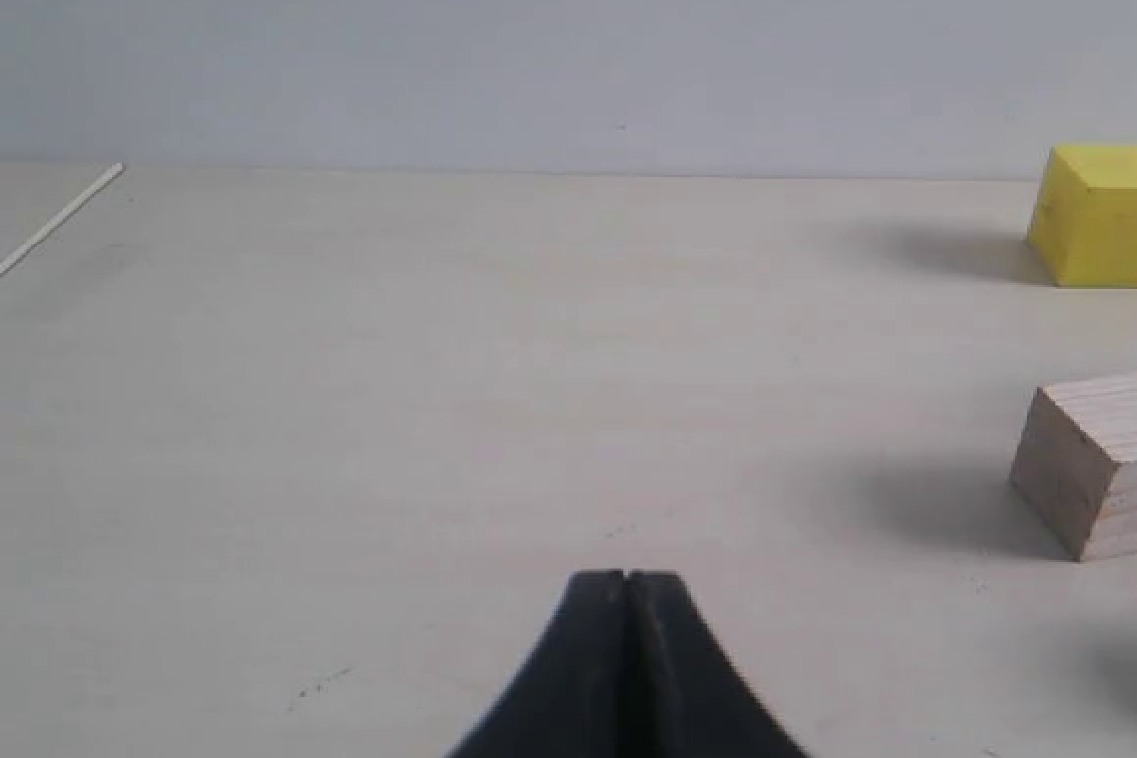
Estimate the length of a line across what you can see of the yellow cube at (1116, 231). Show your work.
Actual size ≈ 7.7 cm
Edges: (1116, 146), (1116, 285)
Size in pixels = 285 − 146 = 139 px
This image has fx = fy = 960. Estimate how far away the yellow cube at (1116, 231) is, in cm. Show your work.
Depth = focal length × actual size ÷ size in pixels = 960 × 7.7 ÷ 139 = 53.2 cm
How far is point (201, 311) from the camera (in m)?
0.517
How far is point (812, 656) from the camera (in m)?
0.331
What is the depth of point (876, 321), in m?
0.511
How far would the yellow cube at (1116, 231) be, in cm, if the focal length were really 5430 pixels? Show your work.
Depth = focal length × actual size ÷ size in pixels = 5430 × 7.7 ÷ 139 = 300.8 cm
